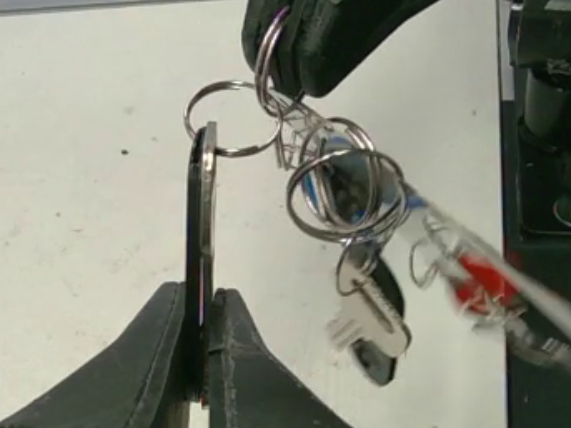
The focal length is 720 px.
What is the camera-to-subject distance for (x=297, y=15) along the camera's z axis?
5.34 inches

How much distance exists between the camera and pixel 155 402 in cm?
8.5

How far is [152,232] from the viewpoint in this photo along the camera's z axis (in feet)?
1.772

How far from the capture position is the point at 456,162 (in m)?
0.548

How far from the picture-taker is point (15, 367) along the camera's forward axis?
0.472 meters

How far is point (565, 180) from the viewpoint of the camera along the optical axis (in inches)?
19.84

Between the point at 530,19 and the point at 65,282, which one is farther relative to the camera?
the point at 65,282

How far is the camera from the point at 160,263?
51.7cm

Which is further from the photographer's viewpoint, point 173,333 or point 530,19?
point 530,19

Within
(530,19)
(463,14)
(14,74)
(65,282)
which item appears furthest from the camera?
(14,74)

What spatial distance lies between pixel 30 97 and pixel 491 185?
1.453 ft

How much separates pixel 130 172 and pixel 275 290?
0.184m

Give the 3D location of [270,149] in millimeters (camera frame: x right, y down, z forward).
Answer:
(-13, -52, 579)

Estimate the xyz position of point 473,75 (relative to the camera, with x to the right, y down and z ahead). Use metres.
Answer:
(0.155, -0.115, 0.615)

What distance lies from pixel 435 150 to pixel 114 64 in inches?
13.38

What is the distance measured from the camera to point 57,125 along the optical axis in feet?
2.151

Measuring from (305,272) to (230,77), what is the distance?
247mm

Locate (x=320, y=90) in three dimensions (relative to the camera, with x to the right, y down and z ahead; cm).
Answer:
(0.6, -2.4, 14.0)

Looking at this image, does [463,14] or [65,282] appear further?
[463,14]

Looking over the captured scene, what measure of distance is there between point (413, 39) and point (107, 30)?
0.322 m

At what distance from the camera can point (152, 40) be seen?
731 mm

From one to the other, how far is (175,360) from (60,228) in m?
0.483

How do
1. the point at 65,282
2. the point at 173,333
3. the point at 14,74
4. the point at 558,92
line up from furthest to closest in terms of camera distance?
the point at 14,74
the point at 65,282
the point at 558,92
the point at 173,333
